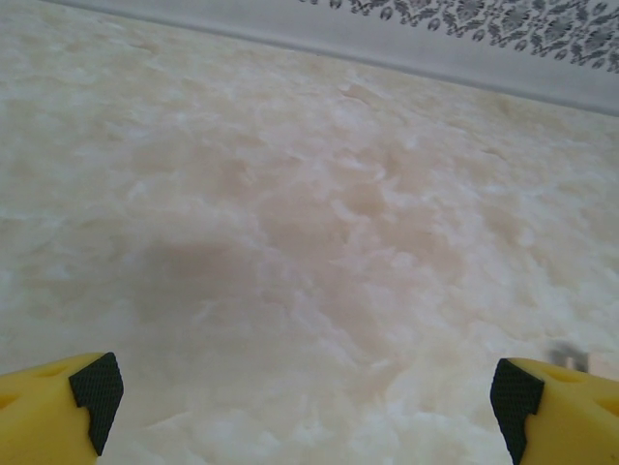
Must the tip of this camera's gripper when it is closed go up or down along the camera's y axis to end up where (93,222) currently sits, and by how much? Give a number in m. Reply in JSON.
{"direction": "up", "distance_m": 0.043}

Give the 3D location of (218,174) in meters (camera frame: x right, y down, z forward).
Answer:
(-0.067, -0.048, 0.300)

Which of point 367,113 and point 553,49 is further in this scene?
point 553,49

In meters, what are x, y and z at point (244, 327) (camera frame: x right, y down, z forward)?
(-0.037, 0.058, 0.239)

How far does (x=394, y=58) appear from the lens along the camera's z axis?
1.515ft

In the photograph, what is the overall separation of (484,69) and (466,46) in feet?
0.135

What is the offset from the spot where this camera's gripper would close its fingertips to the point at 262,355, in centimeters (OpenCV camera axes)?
(-2.6, 3.8, 13.9)

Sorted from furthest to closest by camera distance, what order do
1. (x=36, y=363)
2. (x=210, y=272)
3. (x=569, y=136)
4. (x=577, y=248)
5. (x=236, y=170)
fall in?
(x=569, y=136) > (x=577, y=248) > (x=236, y=170) > (x=210, y=272) > (x=36, y=363)

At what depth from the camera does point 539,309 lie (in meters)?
0.300

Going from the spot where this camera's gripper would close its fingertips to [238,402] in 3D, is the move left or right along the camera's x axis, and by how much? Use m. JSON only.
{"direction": "left", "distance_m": 0.037}

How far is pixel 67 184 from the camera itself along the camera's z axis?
265 mm

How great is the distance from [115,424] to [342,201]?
216mm

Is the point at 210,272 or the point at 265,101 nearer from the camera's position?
the point at 210,272

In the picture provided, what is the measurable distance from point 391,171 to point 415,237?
7.1 cm

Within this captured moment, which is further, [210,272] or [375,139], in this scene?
[375,139]

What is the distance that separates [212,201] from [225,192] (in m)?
0.014

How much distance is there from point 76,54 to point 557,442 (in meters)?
0.419

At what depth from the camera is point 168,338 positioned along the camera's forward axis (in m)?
0.225

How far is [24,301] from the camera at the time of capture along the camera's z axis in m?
0.217

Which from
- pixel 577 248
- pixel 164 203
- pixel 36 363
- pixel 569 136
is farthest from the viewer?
pixel 569 136

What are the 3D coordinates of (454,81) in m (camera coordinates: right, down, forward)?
(0.187, -0.190, 0.468)

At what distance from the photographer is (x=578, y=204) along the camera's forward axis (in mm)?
386

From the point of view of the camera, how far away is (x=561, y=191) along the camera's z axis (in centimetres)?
39.1

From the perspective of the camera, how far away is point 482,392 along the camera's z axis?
25.1cm

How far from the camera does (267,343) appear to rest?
0.777 feet

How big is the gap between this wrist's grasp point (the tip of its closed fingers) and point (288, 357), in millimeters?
147

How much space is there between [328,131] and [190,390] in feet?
0.824
